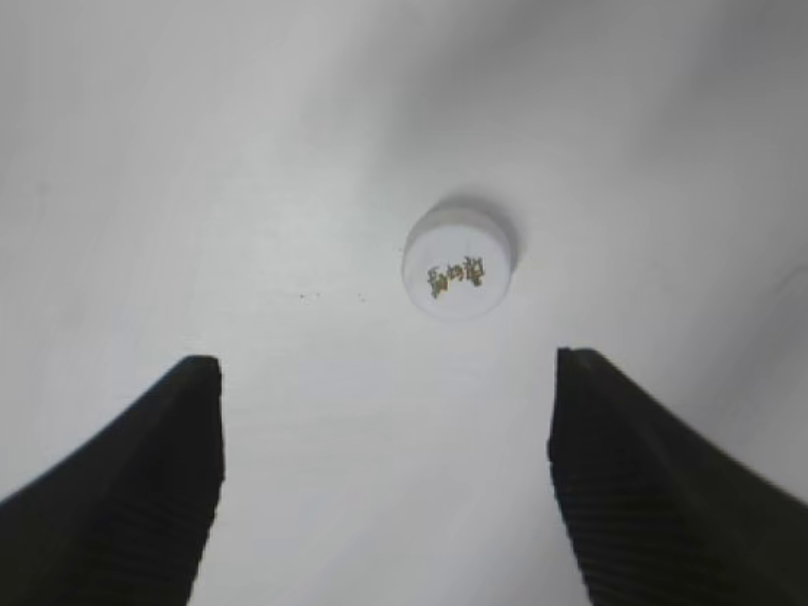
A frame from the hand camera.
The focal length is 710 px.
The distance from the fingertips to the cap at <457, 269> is 5 centimeters.
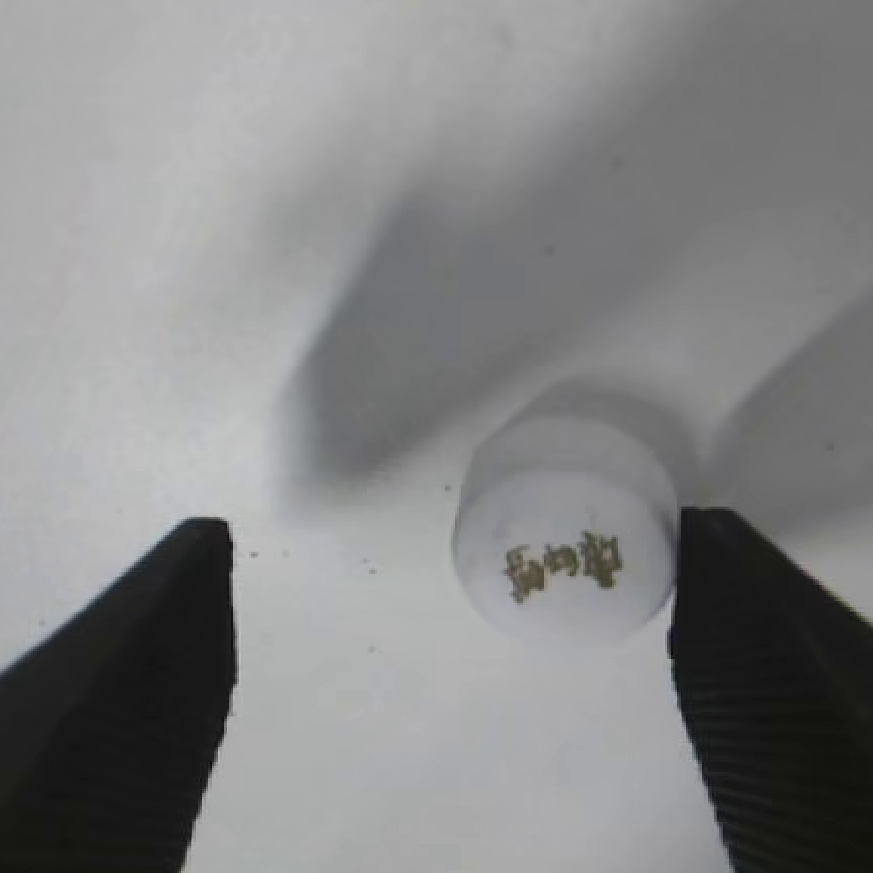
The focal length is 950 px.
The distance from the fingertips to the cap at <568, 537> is 2 centimeters.
